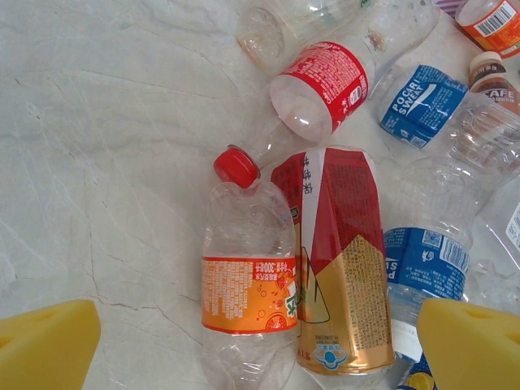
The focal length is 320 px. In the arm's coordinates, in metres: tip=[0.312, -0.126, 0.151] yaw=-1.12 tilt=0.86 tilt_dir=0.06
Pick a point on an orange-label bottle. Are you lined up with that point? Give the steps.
Orange-label bottle: pixel (244, 301)
Spot straight below the gripper: (173, 308)
Offset right in the picture ≈ 0.029 m
Offset up in the picture ≈ 0.004 m
Picture right, in the arm's axes = (cos(yaw), sin(yaw)) = (cos(-1.12), sin(-1.12)) = (0.436, -0.900)
Picture up, in the arm's axes = (-sin(yaw), cos(yaw)) = (0.900, 0.436)
Move = offset right * picture right + offset up * picture up = 0.029 * (0.436, -0.900) + 0.004 * (0.900, 0.436) = (0.016, -0.024) m
New position = tip + move = (0.312, -0.126) + (0.016, -0.024) = (0.328, -0.150) m
Length of the move = sqrt(0.016^2 + (-0.024)^2) = 0.029 m
Lined up (within 0.02 m)? 0.029 >= 0.02, so no
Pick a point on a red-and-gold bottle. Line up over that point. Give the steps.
Red-and-gold bottle: pixel (341, 268)
Spot straight below the gripper: (173, 308)
Offset right in the picture ≈ 0.084 m
Offset up in the picture ≈ 0.023 m
Picture right, in the arm's axes = (cos(yaw), sin(yaw)) = (cos(-1.12), sin(-1.12)) = (0.436, -0.900)
Picture up, in the arm's axes = (-sin(yaw), cos(yaw)) = (0.900, 0.436)
Move = offset right * picture right + offset up * picture up = 0.084 * (0.436, -0.900) + 0.023 * (0.900, 0.436) = (0.057, -0.066) m
New position = tip + move = (0.312, -0.126) + (0.057, -0.066) = (0.369, -0.192) m
Length of the move = sqrt(0.057^2 + (-0.066)^2) = 0.087 m
Already lined up (within 0.02 m)? 0.087 >= 0.02, so no
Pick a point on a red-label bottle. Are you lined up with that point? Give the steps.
Red-label bottle: pixel (317, 81)
Spot straight below the gripper: (173, 308)
Offset right in the picture ≈ 0.074 m
Offset up in the picture ≈ 0.149 m
Picture right, in the arm's axes = (cos(yaw), sin(yaw)) = (cos(-1.12), sin(-1.12)) = (0.436, -0.900)
Picture up, in the arm's axes = (-sin(yaw), cos(yaw)) = (0.900, 0.436)
Move = offset right * picture right + offset up * picture up = 0.074 * (0.436, -0.900) + 0.149 * (0.900, 0.436) = (0.166, -0.002) m
New position = tip + move = (0.312, -0.126) + (0.166, -0.002) = (0.478, -0.128) m
Length of the move = sqrt(0.166^2 + (-0.002)^2) = 0.166 m
Lined up (within 0.02 m)? 0.166 >= 0.02, so no
